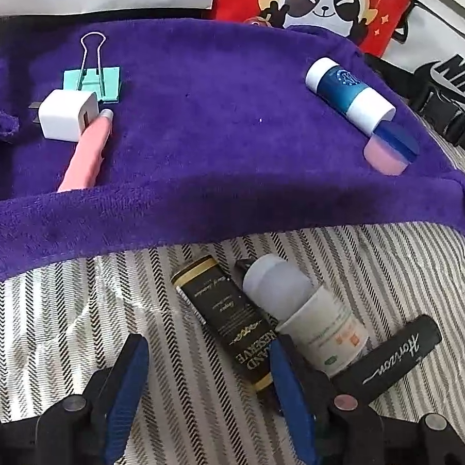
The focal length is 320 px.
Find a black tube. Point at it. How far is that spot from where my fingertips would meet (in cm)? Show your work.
Where the fingertips would meet: pixel (208, 344), depth ≈ 13.1 cm
Black tube: pixel (230, 321), depth ≈ 12.8 cm
Forward = object depth − fingertip depth = 12.8 − 13.1 = -0.3 cm
Right of the fingertips ≈ 0.9 cm
Down from the fingertips ≈ -1.0 cm
Straight-line distance = √(forward² + right² + down²) = √((-0.3)² + 0.9² + (-1.0)²) = 1.4 cm
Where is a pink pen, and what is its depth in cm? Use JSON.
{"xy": [88, 156], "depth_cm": 15.2}
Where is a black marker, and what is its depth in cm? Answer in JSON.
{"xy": [390, 360], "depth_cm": 12.9}
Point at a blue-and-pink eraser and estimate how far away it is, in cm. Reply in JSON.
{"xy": [390, 149], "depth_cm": 18.1}
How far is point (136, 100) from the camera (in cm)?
19.7
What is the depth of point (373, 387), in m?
0.123
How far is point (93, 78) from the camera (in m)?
0.183
